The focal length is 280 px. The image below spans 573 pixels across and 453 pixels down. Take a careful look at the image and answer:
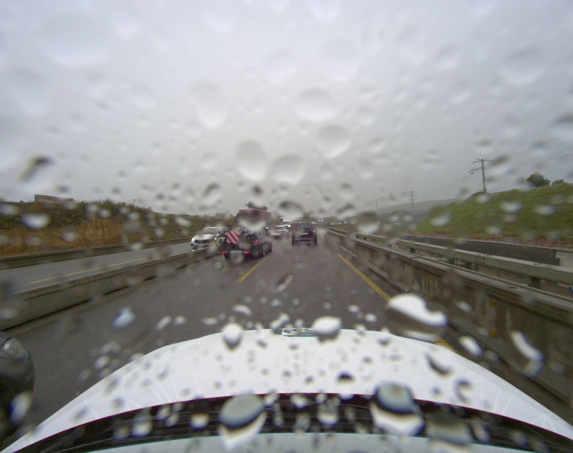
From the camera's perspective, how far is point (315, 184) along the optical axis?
30.8 m

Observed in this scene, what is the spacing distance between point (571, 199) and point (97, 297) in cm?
8048

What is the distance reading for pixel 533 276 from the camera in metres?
3.51

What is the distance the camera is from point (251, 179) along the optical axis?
36.5 ft

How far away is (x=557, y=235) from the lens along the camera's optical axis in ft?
156

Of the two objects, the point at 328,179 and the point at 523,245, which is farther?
the point at 523,245

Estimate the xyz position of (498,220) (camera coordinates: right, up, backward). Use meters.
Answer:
(56.85, 1.67, -74.21)

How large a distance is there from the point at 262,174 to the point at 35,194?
25852 mm

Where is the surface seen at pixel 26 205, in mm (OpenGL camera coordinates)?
(-21020, 1703, -23266)

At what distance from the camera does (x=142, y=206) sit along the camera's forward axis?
3538 centimetres

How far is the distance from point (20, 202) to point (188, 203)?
21.6 metres

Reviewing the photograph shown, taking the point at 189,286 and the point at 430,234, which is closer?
the point at 430,234

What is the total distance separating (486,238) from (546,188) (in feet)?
84.6

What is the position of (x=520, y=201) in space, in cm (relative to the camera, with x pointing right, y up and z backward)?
(6398, 668, -7564)

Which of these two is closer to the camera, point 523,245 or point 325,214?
point 325,214

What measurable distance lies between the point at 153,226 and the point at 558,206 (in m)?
75.9

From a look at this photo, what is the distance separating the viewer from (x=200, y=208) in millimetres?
11010

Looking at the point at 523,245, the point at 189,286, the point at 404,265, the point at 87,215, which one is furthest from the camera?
the point at 523,245

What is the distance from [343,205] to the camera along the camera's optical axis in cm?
3063

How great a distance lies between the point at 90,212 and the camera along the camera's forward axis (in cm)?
2726

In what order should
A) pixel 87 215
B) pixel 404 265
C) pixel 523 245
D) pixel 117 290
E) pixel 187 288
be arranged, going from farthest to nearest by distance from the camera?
pixel 523 245
pixel 87 215
pixel 187 288
pixel 117 290
pixel 404 265

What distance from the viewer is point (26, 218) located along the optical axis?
2250 cm

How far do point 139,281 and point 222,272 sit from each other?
2.37 m
